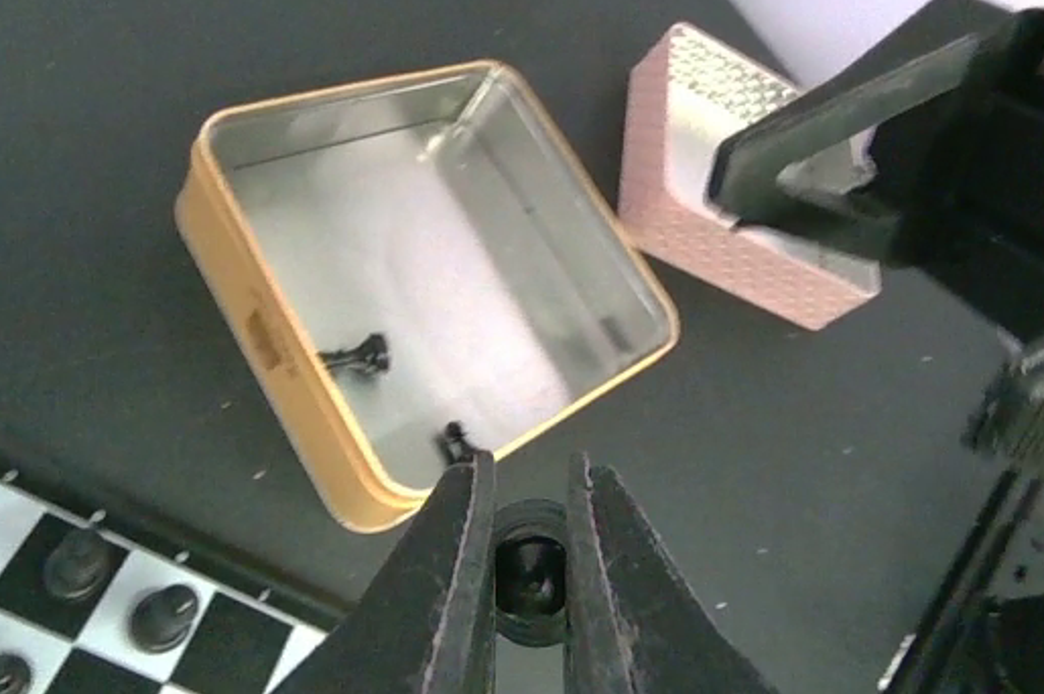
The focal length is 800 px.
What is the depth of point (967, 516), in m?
0.521
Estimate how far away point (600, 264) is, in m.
0.429
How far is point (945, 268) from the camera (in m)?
0.197
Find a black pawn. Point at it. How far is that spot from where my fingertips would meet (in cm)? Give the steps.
Where the fingertips would meet: pixel (534, 506), depth ≈ 9.6 cm
Black pawn: pixel (163, 621), depth ≈ 26.1 cm
Forward = object depth - fingertip depth = 26.1 - 9.6 = 16.5 cm
Right of the fingertips ≈ -12.2 cm
Down from the fingertips ≈ 9.6 cm
Total distance = √(forward² + right² + down²) = √(16.5² + (-12.2)² + 9.6²) = 22.7 cm
